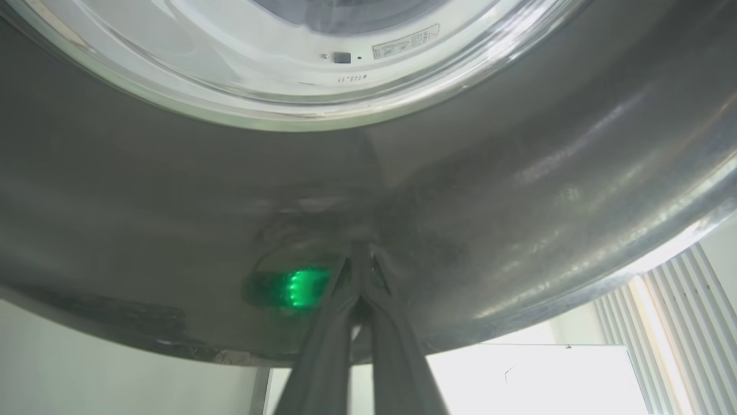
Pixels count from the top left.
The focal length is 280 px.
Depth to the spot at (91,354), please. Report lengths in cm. 45.1 cm
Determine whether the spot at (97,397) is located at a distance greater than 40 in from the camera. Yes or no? no
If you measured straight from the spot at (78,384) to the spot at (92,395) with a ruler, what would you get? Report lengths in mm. 36 mm
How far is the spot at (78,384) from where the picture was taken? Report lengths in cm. 42.2 cm
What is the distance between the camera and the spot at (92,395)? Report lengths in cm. 44.2 cm
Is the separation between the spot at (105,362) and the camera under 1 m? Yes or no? yes
